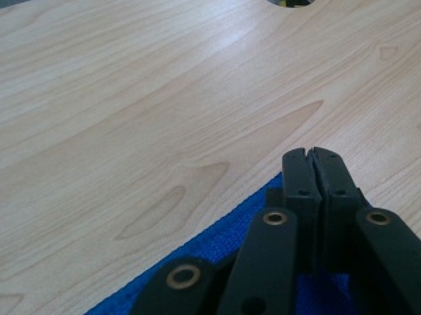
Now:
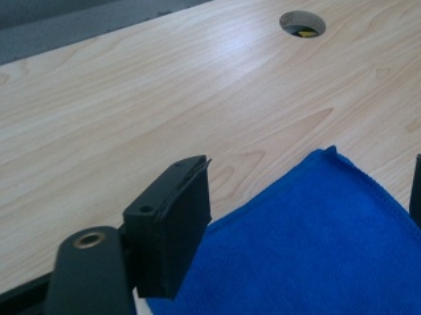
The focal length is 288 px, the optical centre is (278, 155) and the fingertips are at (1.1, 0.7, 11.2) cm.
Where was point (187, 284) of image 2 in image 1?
out of view
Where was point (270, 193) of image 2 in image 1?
[221, 227]
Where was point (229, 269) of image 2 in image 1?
out of view
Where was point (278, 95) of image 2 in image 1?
[252, 84]
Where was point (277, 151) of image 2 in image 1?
[246, 162]
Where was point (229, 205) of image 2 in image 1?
[173, 245]
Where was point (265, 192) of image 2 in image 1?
[215, 226]
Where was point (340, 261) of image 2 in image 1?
out of view
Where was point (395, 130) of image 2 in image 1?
[404, 129]
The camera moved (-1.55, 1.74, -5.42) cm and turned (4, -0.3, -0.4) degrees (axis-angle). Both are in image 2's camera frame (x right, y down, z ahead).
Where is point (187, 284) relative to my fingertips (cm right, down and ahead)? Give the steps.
In image 1: out of view, so can't triangulate
Depth ≈ 14.8 cm
Right of the camera = (x - centre x) · depth / focal length = (187 - 278) · 14.8 / 288 = -4.7 cm
Down from the camera = (y - centre y) · depth / focal length = (284 - 155) · 14.8 / 288 = 6.6 cm
From the fingertips = (right, down, depth) - fingertips = (-4.7, 6.6, 14.8) - (1.1, 0.7, 11.2) = (-5.8, 5.9, 3.6) cm
Between the fingers? no
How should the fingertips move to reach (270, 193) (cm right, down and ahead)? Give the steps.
In image 1: (221, 227)
Lens distortion: small
With the camera's turn undone = (221, 227) rotated by (-4, 0.3, 0.4) degrees = (221, 248)
Shift in y = 248 - 193 = 55 px
Pixels from centre = 248 - 155 = 93 px
Depth = (focal length · move down - pixels from centre · move ahead) / shift = (288 · 1.74 - 93 · (-5.42)) / 55 = (501.12 - (-504.06)) / 55 = 1005.18 / 55 = 18.3 cm
Right of the camera = (x - centre x) · depth / focal length = (270 - 278) · 18.3 / 288 = -0.5 cm
Down from the camera = (y - centre y) · depth / focal length = (193 - 155) · 18.3 / 288 = 2.4 cm
From the fingertips = (right, down, depth) - fingertips = (-0.5, 2.4, 18.3) - (1.1, 0.7, 11.2) = (-1.6, 1.7, 7.1) cm
Between the fingers? no
